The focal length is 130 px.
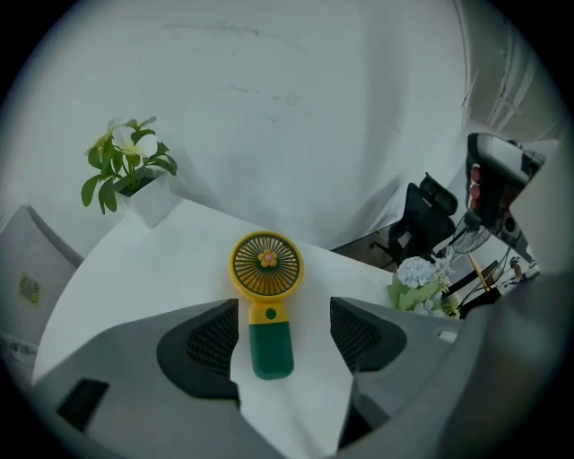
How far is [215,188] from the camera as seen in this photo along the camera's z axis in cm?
32.6

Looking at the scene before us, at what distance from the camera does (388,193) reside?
0.789 metres

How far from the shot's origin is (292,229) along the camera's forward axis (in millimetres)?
630

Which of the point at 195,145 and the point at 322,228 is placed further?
the point at 322,228

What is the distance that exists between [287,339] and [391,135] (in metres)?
0.786

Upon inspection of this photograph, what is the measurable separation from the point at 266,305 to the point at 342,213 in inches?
27.88

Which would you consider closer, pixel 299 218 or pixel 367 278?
pixel 367 278

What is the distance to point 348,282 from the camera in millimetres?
195

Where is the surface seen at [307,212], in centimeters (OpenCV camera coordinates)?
(9.4, -7.6, 59.3)

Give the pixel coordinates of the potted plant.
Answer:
(126, 166)

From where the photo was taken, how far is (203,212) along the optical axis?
0.725ft

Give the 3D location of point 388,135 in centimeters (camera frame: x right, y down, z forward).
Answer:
(45.1, -41.4, 43.6)

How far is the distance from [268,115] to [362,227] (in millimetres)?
824

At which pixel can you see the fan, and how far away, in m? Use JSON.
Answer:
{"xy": [265, 299], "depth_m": 0.128}

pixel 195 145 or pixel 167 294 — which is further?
pixel 195 145

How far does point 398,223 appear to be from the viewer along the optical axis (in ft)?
2.844

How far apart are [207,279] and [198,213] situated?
12.6 cm

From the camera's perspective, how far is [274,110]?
24.4 centimetres

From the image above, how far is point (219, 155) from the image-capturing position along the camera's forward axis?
0.881 ft
